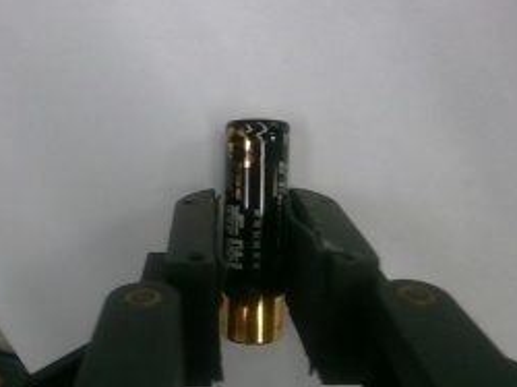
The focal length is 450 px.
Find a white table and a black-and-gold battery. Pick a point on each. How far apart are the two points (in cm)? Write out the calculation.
White table: at (451, 114), depth ≈ 10.3 cm
Black-and-gold battery: at (255, 230), depth ≈ 9.0 cm
Gap in the image plane ≈ 5.4 cm
Depth gap = 10.3 − 9.0 = 1.3 cm
Total distance = √(gap in the image plane² + depth gap²) = √(5.4² + 1.3²) = 5.6 cm
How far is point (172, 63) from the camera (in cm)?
10.5
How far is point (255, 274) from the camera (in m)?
0.091
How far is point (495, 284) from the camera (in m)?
0.109
